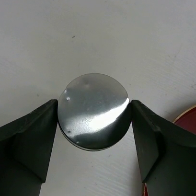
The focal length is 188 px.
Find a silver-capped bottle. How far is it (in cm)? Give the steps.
Position in the image: (93, 105)
Endpoints: (94, 73), (94, 150)
Apparent span = 150 − 73 = 77 px
Real span ≈ 5.6 cm
Depth = focal length × real span ÷ apparent span = 188 × 5.6 ÷ 77 = 13.7 cm
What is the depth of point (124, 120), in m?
0.135
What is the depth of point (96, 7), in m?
0.335
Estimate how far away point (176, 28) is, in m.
0.341
